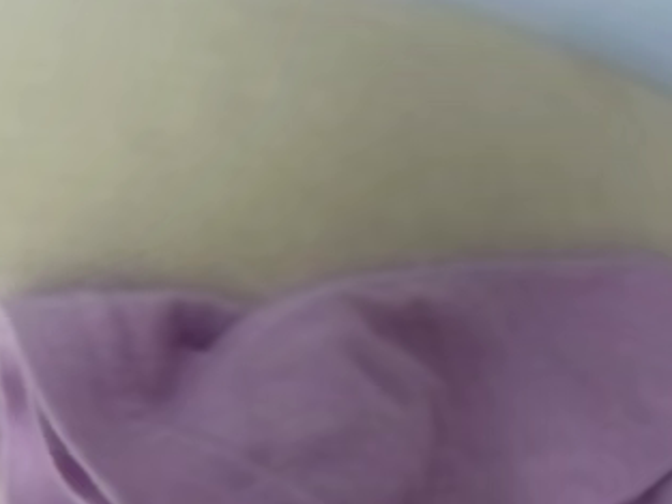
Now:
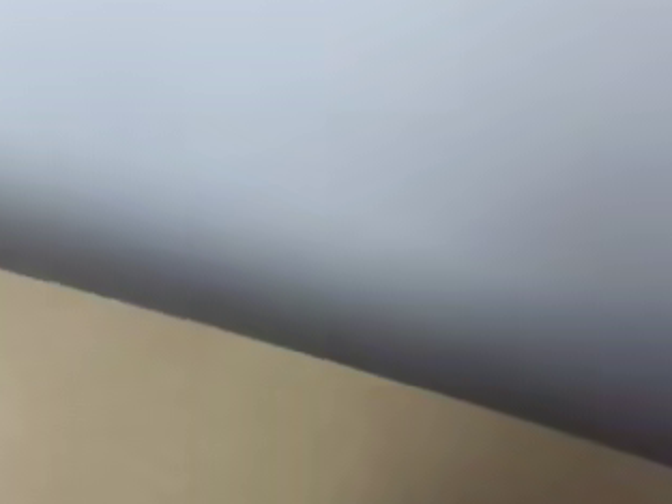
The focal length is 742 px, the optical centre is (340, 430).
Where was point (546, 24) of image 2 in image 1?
out of view
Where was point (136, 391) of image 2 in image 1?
out of view
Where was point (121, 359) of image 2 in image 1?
out of view
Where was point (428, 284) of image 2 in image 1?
out of view
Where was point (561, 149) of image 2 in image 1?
out of view
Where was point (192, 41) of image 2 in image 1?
out of view
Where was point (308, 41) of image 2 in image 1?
out of view
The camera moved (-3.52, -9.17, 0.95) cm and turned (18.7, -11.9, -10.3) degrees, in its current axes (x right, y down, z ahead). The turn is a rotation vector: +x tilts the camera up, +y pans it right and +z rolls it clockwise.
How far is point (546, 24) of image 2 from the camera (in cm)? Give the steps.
In image 1: out of view, so can't triangulate
Depth ≈ 24.9 cm
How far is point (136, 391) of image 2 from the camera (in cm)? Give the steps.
In image 1: out of view, so can't triangulate
Depth ≈ 21.0 cm
